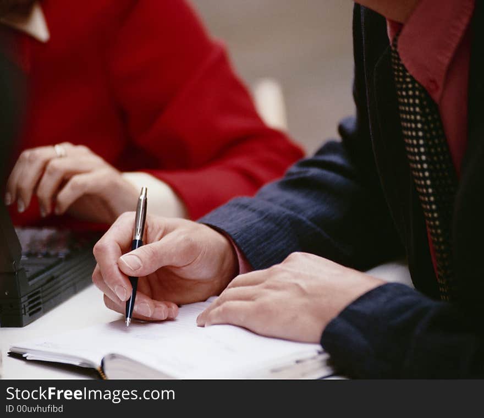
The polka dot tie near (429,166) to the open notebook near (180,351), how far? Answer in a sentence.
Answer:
The actual distance between the polka dot tie near (429,166) and the open notebook near (180,351) is close to 29.8 centimeters.
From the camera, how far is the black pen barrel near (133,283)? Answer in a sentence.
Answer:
The photo places the black pen barrel near (133,283) at a depth of 93.2 centimeters.
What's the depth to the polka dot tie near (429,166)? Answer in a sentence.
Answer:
The polka dot tie near (429,166) sits 88.1 centimeters from the camera.
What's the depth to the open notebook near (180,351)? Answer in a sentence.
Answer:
From the viewpoint of this photo, the open notebook near (180,351) is 81.4 centimeters away.
